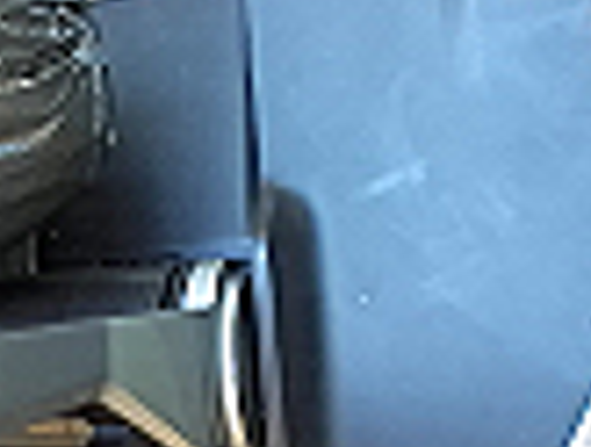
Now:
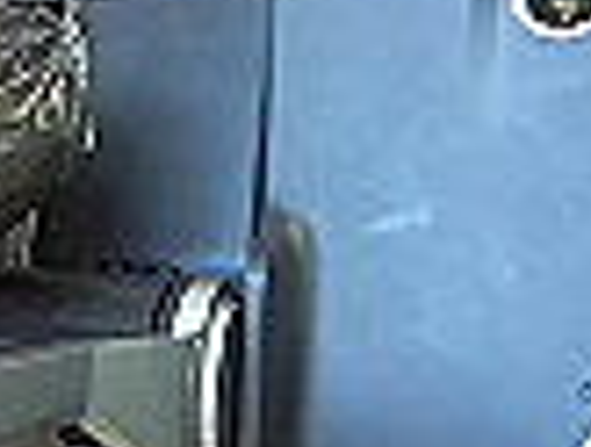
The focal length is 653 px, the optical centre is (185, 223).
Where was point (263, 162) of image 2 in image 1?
[253, 142]
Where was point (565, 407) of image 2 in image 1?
[582, 339]
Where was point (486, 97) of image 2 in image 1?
[461, 49]
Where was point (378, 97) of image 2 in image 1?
[356, 64]
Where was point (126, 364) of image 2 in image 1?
[142, 336]
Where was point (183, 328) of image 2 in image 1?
[194, 303]
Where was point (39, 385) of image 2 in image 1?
[59, 354]
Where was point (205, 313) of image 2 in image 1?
[213, 288]
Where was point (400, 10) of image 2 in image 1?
out of view
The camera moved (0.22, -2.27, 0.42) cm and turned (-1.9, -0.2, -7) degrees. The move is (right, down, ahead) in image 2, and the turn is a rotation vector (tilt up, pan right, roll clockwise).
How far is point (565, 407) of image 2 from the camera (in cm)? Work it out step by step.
Same point in image 1: (582, 339)
Lens distortion: small
With the camera's turn undone = (582, 339) rotated by (1.9, 0.2, 7) degrees = (567, 364)
Shift in y = 364 - 407 = -43 px
Pixels from centre = 364 - 223 = 141 px
Depth = (focal length · move down - pixels from centre · move ahead) / shift = (653 · (-2.27) - 141 · 0.42) / (-43) = (-1482.31 - 59.22) / (-43) = -1541.53 / (-43) = 35.8 cm
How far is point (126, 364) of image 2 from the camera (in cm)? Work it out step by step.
Same point in image 1: (142, 336)
Lens distortion: small
With the camera's turn undone = (142, 336) rotated by (1.9, 0.2, 7) degrees = (132, 308)
Shift in y = 308 - 364 = -56 px
Pixels from centre = 308 - 223 = 85 px
Depth = (focal length · move down - pixels from centre · move ahead) / shift = (653 · (-2.27) - 85 · 0.42) / (-56) = (-1482.31 - 35.7) / (-56) = -1518.01 / (-56) = 27.1 cm
